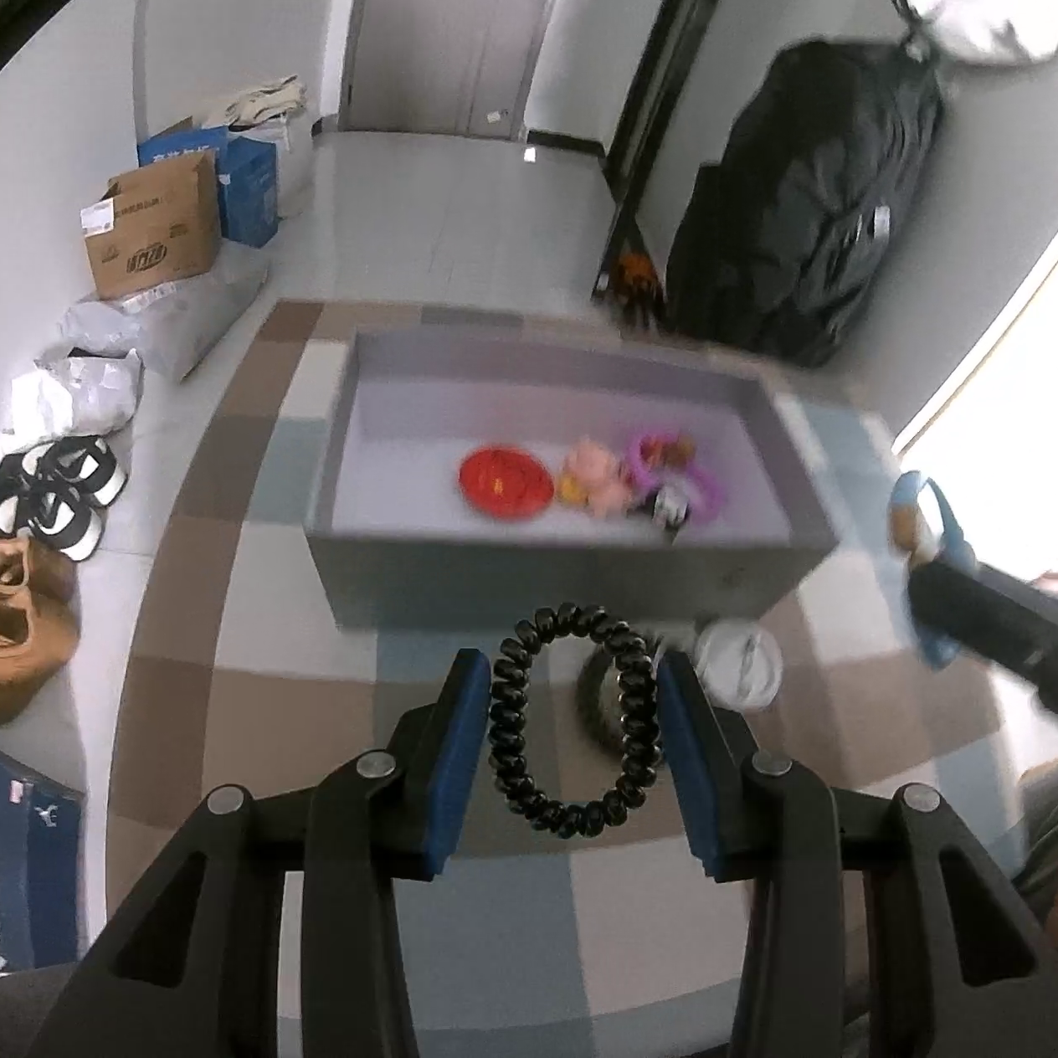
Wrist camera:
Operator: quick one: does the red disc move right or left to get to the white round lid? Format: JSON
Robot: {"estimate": "right"}
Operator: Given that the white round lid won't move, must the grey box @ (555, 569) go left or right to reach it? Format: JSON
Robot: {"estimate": "right"}
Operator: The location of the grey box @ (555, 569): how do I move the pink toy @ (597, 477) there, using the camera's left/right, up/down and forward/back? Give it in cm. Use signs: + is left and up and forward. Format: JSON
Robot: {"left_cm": 1.6, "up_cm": -3.6, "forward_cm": -6.4}
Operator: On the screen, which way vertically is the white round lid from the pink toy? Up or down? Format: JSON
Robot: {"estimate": "down"}
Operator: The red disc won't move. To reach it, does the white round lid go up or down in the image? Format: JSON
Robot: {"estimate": "up"}
